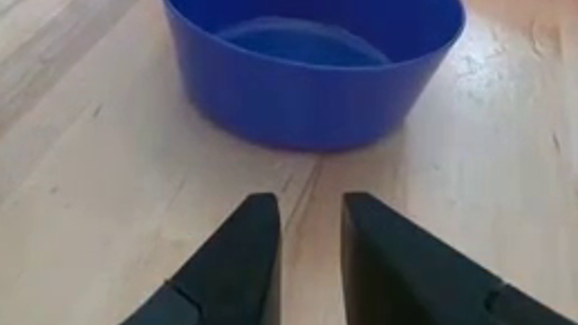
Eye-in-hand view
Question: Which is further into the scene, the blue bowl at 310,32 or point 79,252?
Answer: The blue bowl at 310,32 is more distant.

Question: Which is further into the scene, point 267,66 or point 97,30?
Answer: Point 97,30 is more distant.

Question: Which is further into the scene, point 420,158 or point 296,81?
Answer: Point 420,158 is more distant.

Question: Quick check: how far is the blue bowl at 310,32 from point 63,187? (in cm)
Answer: My estimate is 14.4 centimetres.

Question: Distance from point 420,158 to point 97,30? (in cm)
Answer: 15.5 centimetres or so.

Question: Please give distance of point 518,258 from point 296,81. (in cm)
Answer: It's about 9.5 centimetres.

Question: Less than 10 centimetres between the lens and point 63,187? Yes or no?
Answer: No

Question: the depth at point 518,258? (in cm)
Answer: Looks like 25.0 centimetres.

